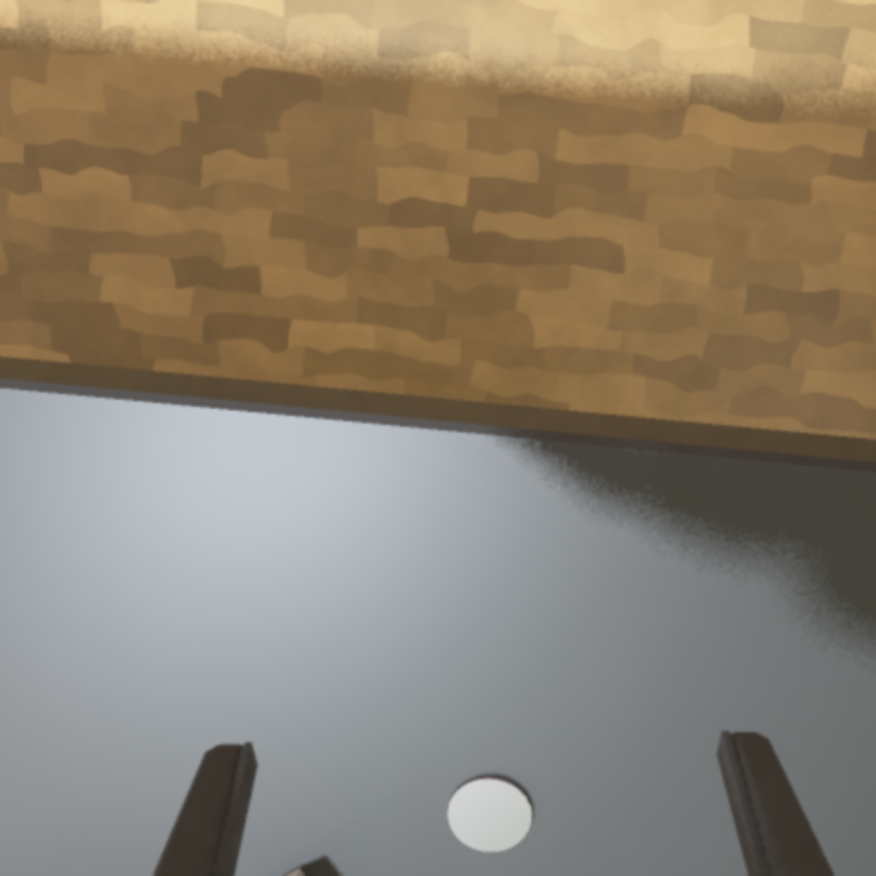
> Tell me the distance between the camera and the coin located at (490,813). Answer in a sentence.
The camera sees the coin located at (490,813) at a depth of 0.247m.
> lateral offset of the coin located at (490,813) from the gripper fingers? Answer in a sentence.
The lateral move that lines the hand up with the coin located at (490,813) is 0.002m right.
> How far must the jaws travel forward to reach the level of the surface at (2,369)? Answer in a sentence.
In the gripper's forward direction, the gap from the tips to the surface at (2,369) measures 0.126m.
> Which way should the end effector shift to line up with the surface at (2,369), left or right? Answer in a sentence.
Horizontally, the surface at (2,369) is offset from the gripper to the left.
